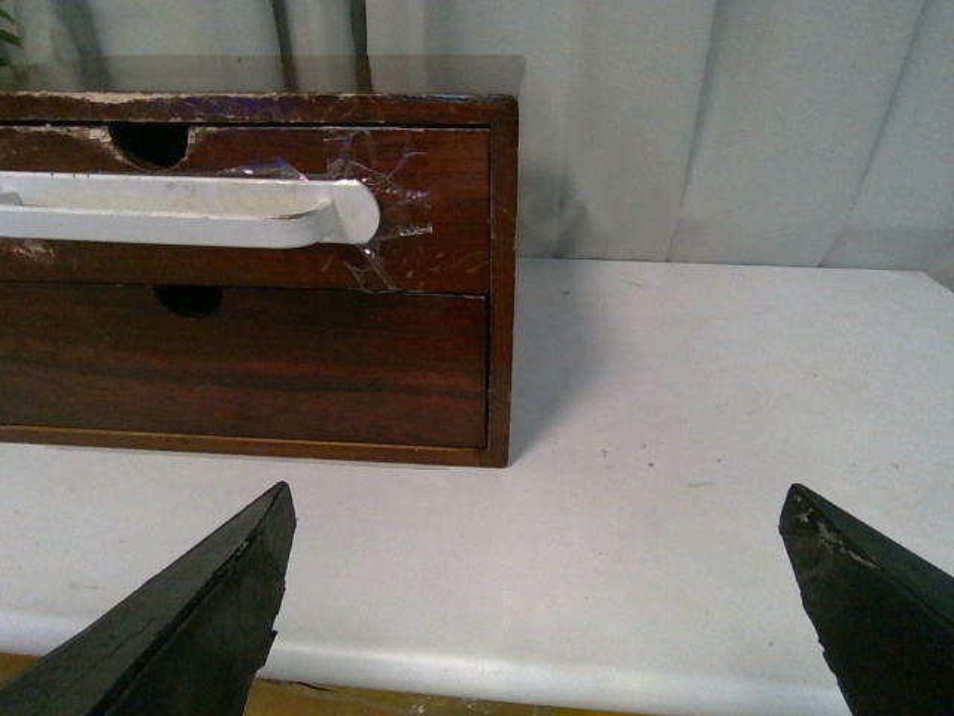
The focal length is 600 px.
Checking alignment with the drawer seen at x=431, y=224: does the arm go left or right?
It's left for the drawer seen at x=431, y=224.

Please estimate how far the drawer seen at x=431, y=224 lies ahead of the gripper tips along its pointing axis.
Something like 20.4 cm.

